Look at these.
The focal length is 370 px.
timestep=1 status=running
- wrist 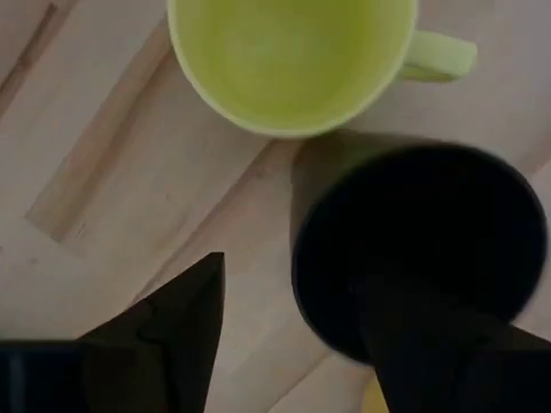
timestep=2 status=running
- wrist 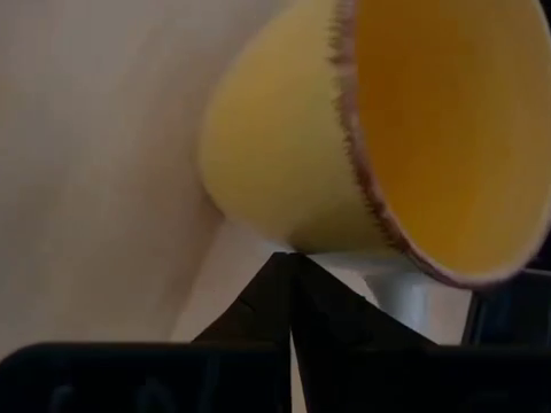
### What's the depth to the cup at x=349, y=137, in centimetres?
7.2

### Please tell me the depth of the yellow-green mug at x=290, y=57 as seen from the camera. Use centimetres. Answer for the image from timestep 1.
21.0

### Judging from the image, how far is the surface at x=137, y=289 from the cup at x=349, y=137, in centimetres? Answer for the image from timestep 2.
10.1

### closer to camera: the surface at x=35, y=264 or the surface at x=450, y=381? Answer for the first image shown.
surface at x=450, y=381

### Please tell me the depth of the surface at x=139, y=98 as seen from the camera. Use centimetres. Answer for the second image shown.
13.7

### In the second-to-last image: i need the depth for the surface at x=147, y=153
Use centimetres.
22.7

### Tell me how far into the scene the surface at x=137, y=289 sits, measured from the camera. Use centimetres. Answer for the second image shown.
13.4

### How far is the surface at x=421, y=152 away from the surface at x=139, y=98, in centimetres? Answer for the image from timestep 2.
10.7

